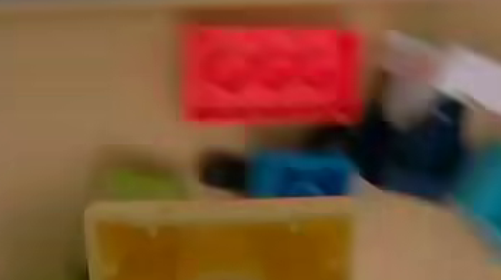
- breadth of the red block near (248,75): 33 mm
